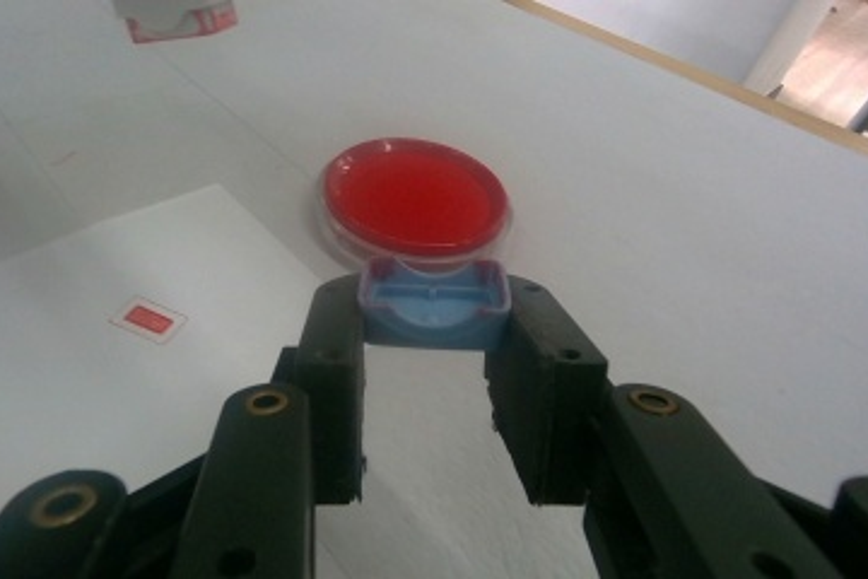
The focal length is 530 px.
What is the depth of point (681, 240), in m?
0.23
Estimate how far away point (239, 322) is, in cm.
17.4
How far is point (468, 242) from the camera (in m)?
0.19
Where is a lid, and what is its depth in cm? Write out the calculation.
Position in the image: (413, 199)
Opposite edges: (326, 185), (508, 211)
Size in the image = √((508 - 326)² + (211 - 185)²) = 184 px
Real size ≈ 7.3 cm
Depth = focal length × real size / size in the image = 530 × 7.3 / 184 = 21.0 cm
